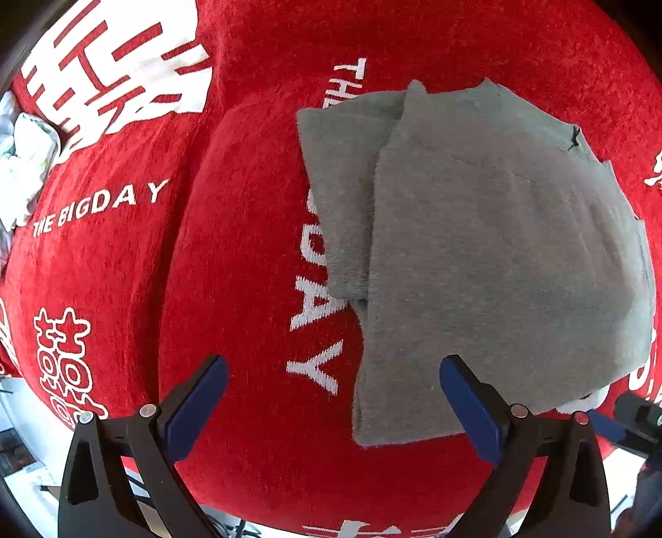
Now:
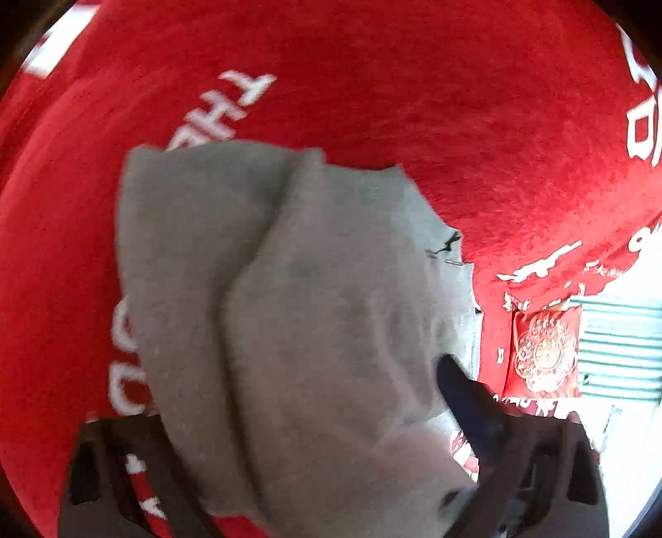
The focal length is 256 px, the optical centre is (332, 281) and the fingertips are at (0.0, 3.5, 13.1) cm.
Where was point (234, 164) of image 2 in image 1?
[366, 104]
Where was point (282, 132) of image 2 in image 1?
[391, 84]
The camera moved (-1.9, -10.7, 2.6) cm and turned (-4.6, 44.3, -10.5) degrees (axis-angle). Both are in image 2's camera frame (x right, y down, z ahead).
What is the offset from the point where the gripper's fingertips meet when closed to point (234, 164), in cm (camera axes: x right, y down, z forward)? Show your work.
Match in image 1: (366, 104)
Lens distortion: too large to triangulate
Estimated depth ~ 12.6 cm
Right of the camera ~ -5.5 cm
Down from the camera ~ -6.6 cm
Offset = (right, down, depth) - fingertips = (-5.5, -6.6, 12.6) - (0.0, 3.5, 13.1) = (-5.5, -10.1, -0.5) cm
Would closing now pinch that exact spot? no
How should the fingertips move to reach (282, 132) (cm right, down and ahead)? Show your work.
Match in image 1: (391, 84)
Lens distortion: too large to triangulate
Estimated depth ~ 14.6 cm
Right of the camera ~ -3.3 cm
Down from the camera ~ -9.8 cm
Offset = (right, down, depth) - fingertips = (-3.3, -9.8, 14.6) - (0.0, 3.5, 13.1) = (-3.3, -13.3, 1.5) cm
Would closing now pinch that exact spot? no
